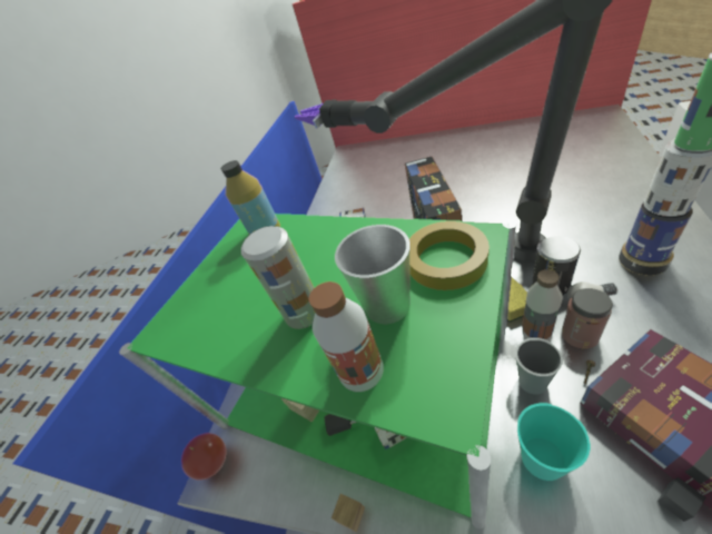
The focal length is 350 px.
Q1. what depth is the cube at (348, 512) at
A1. Approximately 51.6 centimeters.

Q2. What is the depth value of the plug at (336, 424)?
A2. The camera is 62.0 centimeters from the plug at (336, 424).

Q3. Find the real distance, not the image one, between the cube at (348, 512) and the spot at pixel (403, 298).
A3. They're about 35.7 centimeters apart.

